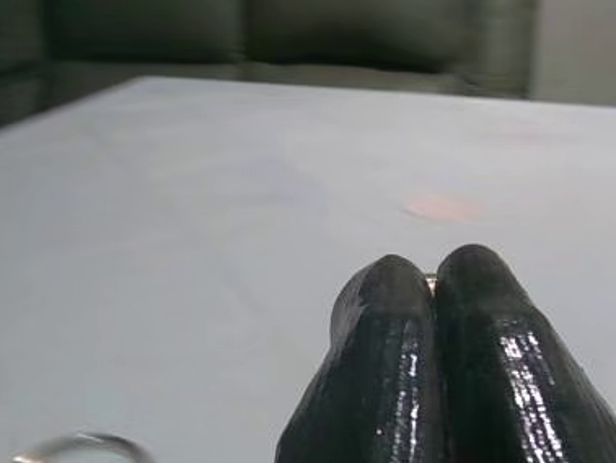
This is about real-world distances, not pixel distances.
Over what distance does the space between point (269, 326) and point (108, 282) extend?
9.1cm

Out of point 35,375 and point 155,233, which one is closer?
point 35,375

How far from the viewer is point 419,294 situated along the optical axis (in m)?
0.082

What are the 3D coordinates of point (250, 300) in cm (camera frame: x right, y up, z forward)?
(-2.7, -3.3, 31.8)

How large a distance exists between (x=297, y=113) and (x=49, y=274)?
509mm

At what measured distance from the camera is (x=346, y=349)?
0.071 meters

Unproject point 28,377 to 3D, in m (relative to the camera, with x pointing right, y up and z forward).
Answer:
(-0.106, -0.056, 0.261)

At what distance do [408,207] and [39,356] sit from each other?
245 millimetres

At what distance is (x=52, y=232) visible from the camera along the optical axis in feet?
1.286

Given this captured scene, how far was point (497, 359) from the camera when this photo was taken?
66 millimetres

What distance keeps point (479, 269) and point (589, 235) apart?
347 mm

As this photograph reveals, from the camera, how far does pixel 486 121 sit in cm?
79.9

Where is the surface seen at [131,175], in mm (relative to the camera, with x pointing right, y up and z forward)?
(-127, 41, 492)

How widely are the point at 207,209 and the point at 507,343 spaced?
0.371 metres

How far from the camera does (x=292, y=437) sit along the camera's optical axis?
6.6cm

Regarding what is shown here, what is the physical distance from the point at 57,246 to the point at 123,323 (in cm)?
9.8

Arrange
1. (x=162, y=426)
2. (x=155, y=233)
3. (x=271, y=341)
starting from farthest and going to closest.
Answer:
(x=155, y=233), (x=271, y=341), (x=162, y=426)

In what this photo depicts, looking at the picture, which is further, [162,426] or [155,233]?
[155,233]

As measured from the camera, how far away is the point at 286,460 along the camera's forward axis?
6.4 centimetres

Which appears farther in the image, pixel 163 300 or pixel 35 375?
pixel 163 300

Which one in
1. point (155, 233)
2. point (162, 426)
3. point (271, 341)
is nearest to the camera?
point (162, 426)

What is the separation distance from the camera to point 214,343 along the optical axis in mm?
283

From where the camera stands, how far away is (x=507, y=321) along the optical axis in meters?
0.070
